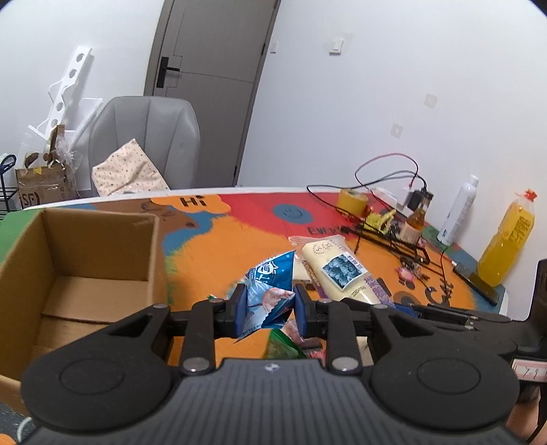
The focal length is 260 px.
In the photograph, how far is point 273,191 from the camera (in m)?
0.675

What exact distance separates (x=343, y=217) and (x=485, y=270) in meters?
0.470

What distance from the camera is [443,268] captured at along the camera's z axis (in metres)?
0.534

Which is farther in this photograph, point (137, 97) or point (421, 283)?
point (137, 97)

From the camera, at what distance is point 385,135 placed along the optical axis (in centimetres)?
96.9

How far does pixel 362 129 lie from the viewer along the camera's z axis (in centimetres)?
107.1

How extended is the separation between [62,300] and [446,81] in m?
1.203

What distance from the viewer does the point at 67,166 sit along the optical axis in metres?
1.216

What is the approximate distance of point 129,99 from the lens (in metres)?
0.871

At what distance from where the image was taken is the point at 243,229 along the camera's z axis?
1.572 ft

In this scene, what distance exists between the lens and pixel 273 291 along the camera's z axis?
5.58 inches

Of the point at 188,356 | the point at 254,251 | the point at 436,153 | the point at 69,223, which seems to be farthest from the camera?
the point at 436,153

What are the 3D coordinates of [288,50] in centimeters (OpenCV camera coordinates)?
(12.2, -126.4, 147.9)

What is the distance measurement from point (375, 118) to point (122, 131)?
1094 mm

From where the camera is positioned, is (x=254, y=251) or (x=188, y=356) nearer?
(x=188, y=356)

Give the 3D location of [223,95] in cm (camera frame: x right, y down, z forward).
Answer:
(-37.3, -105.6, 180.3)

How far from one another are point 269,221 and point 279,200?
12.3cm

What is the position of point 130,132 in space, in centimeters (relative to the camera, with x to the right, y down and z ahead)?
(-58.8, -40.4, 89.5)

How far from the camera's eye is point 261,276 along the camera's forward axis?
0.150 m

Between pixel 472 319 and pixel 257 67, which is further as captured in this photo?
pixel 257 67

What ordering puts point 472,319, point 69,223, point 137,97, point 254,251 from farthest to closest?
point 137,97 → point 254,251 → point 69,223 → point 472,319

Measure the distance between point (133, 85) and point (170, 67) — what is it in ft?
0.956

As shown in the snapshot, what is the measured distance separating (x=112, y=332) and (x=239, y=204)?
0.502 meters
